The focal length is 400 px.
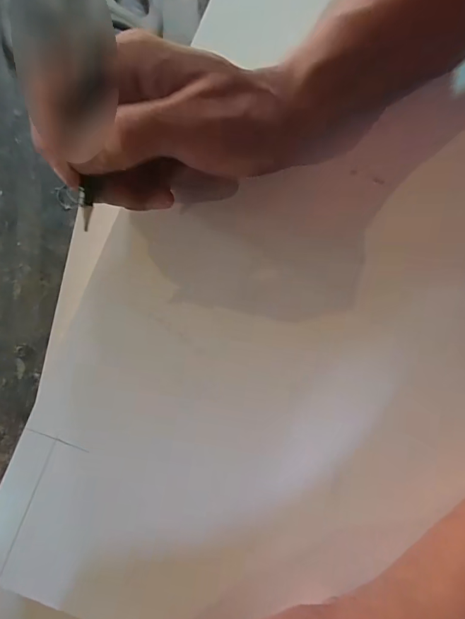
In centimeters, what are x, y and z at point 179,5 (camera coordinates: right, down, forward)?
(-17.9, -95.1, 135.8)

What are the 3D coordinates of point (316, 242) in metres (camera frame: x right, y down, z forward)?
(0.052, -0.041, 0.272)

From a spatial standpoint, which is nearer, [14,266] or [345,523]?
[345,523]

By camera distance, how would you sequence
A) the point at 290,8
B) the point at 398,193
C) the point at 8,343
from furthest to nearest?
1. the point at 8,343
2. the point at 290,8
3. the point at 398,193

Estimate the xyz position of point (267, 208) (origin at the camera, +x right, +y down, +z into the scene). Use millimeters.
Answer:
(20, -62, 268)

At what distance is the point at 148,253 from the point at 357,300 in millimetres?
135

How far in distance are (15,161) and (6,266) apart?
31.9 centimetres

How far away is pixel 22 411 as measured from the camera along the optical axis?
98.8 centimetres

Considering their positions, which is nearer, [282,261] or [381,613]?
[381,613]

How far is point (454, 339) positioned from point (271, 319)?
4.46 inches

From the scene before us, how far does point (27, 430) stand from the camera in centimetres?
21.7

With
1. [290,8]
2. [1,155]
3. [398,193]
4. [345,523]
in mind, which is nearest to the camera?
[345,523]

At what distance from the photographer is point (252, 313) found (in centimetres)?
25.2

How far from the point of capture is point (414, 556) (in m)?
0.201

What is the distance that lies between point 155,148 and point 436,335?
0.198 meters

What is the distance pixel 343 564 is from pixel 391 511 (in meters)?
0.042

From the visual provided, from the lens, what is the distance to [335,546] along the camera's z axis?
0.226 meters

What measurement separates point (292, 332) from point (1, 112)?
1301 millimetres

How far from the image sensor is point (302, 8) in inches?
13.03

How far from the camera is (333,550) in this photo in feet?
0.738

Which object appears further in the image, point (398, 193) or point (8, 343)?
point (8, 343)

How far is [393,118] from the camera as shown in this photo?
0.291 metres

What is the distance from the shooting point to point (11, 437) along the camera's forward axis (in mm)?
964
